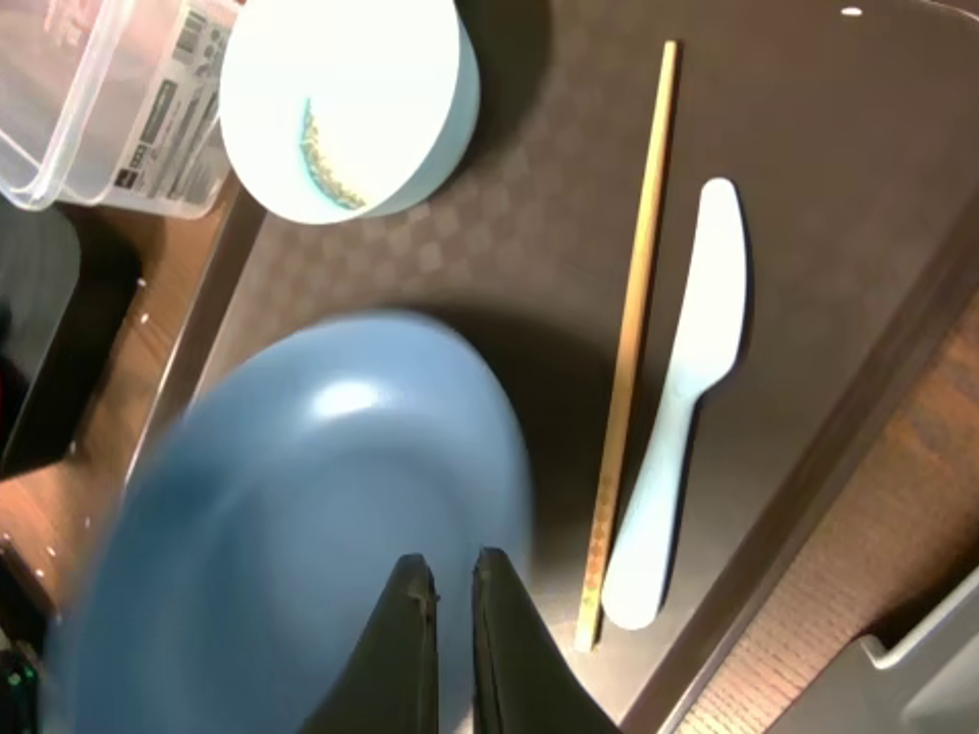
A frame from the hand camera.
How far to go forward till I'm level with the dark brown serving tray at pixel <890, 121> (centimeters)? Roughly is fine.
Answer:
17 cm.
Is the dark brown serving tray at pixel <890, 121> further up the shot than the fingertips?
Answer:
Yes.
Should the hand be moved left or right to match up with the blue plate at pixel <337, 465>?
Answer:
Left.
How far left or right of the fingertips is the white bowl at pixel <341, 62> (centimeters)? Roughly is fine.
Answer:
Left by 6 cm.
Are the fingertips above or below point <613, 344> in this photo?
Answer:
Below.
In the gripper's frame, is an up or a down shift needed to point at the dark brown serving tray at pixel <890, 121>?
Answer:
Up.
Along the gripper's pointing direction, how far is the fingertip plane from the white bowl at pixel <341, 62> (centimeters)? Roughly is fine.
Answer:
26 cm.
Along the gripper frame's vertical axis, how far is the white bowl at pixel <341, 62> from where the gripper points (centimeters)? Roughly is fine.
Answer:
Up by 7 cm.
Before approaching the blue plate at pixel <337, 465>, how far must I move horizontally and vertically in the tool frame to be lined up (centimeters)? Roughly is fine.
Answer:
Left by 6 cm and down by 10 cm.
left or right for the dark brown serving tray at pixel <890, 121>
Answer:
Right.
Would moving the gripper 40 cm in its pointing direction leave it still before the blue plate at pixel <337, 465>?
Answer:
No.
